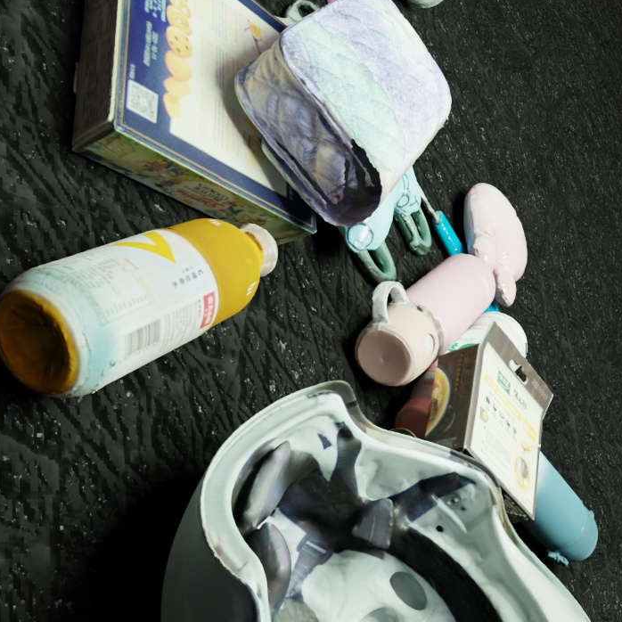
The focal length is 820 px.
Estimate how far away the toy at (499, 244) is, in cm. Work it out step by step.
Opposite edges: (484, 183), (509, 306)
Physical size across the view ≈ 14.2 cm
Apparent size = √((509 - 484)² + (306 - 183)²) = 126 px
Depth = focal length · physical size / apparent size = 820 · 14.2 / 126 = 92.4 cm
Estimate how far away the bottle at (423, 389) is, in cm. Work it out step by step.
Opposite edges: (393, 430), (521, 326)
Physical size across the view ≈ 15.3 cm
Apparent size = √((521 - 393)² + (430 - 326)²) = 165 px
Depth = focal length · physical size / apparent size = 820 · 15.3 / 165 = 76.0 cm
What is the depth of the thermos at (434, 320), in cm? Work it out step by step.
Opposite edges: (478, 257), (366, 375)
Physical size across the view ≈ 14.6 cm
Apparent size = √((478 - 366)² + (375 - 257)²) = 163 px
Depth = focal length · physical size / apparent size = 820 · 14.6 / 163 = 73.4 cm
